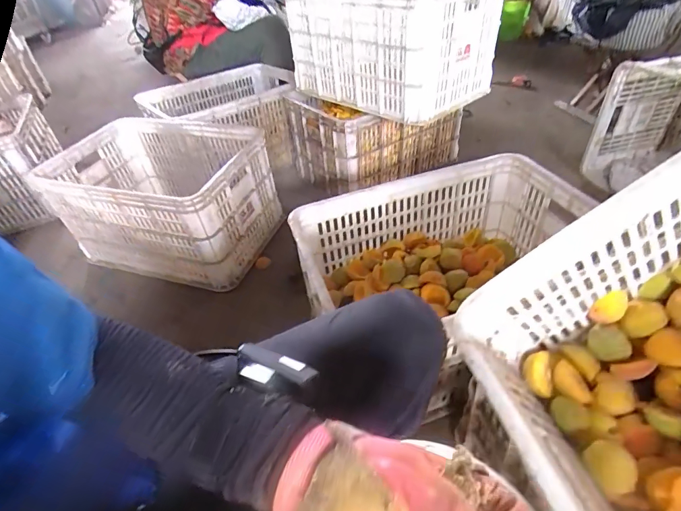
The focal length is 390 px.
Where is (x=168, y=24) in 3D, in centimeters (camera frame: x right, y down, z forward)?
(-58.8, -78.9, 132.5)

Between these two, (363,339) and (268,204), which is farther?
(268,204)

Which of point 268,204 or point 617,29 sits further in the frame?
point 617,29

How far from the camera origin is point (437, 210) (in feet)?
2.877

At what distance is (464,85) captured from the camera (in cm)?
102.3

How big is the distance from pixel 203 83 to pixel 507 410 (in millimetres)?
1419

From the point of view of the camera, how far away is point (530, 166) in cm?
79.4

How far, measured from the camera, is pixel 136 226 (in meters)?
0.931

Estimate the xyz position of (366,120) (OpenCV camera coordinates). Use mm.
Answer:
(72, -373, 1071)

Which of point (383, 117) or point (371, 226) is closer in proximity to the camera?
point (371, 226)

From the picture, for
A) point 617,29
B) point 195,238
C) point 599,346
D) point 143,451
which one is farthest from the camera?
point 617,29

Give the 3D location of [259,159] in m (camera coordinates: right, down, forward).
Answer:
(-0.214, -0.253, 1.023)

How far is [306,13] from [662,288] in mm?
956

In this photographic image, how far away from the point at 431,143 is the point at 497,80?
856 millimetres

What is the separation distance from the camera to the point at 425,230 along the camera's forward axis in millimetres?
898

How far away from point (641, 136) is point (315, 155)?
1.013 meters

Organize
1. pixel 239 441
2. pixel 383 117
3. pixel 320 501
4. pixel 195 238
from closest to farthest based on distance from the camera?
pixel 320 501 → pixel 239 441 → pixel 195 238 → pixel 383 117

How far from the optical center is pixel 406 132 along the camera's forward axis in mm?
1212

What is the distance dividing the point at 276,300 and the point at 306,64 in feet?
2.207

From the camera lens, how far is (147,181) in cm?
127.8

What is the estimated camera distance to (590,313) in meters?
0.476

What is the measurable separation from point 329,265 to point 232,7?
957mm

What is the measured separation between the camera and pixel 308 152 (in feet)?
4.223
